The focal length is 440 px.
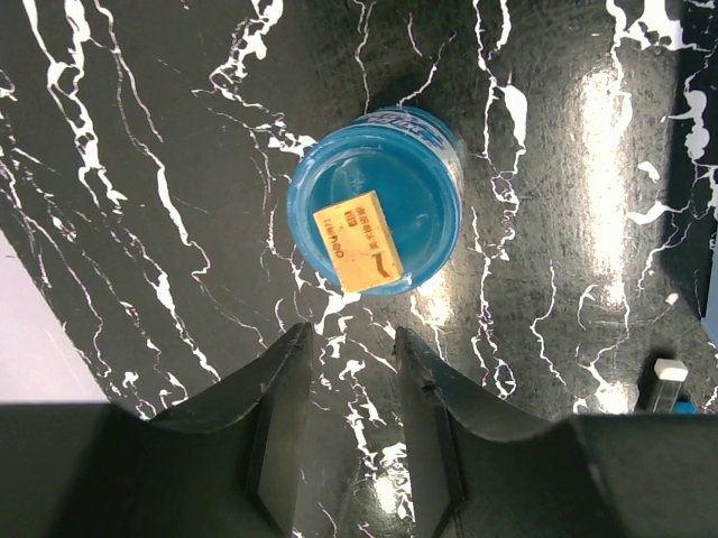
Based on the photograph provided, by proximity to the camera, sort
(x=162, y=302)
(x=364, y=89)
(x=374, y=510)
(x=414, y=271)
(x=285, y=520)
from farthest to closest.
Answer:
(x=374, y=510)
(x=162, y=302)
(x=364, y=89)
(x=414, y=271)
(x=285, y=520)

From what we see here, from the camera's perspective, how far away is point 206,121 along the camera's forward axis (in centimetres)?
23.2

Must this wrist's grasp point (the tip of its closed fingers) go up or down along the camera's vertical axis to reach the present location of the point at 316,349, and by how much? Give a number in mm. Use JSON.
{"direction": "down", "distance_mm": 31}

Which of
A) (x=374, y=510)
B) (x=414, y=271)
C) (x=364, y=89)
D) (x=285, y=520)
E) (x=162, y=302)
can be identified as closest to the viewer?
(x=285, y=520)

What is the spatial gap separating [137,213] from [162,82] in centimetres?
8.4

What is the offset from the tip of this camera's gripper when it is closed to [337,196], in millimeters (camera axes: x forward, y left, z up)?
(10, 7, 47)

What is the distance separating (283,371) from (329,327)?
18.0cm

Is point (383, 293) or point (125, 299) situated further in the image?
point (125, 299)

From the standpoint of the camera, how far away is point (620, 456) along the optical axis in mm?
32

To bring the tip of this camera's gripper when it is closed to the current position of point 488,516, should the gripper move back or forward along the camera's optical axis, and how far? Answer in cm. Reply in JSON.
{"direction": "back", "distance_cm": 9.1}

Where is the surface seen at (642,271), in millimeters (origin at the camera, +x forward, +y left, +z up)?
(214, -139, 1)

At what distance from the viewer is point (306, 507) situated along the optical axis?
0.372 meters

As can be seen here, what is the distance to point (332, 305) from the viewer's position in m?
0.268

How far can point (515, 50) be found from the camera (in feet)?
0.605

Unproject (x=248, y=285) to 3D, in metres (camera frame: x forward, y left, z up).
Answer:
(0.276, 0.071, -0.008)

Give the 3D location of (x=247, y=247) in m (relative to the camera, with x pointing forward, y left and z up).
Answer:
(0.263, 0.068, 0.016)

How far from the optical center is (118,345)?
13.15 inches

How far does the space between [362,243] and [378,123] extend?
0.043 meters

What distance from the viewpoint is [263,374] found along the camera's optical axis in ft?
0.309

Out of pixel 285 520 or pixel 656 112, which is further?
pixel 656 112

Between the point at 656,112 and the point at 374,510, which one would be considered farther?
the point at 374,510

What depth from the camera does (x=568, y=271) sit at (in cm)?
22.3

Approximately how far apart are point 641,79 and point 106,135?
27.3cm

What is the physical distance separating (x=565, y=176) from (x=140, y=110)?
22.4cm

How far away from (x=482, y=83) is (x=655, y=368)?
0.570 ft

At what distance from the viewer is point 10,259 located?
320mm

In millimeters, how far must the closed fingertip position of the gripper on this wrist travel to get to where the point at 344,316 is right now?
121
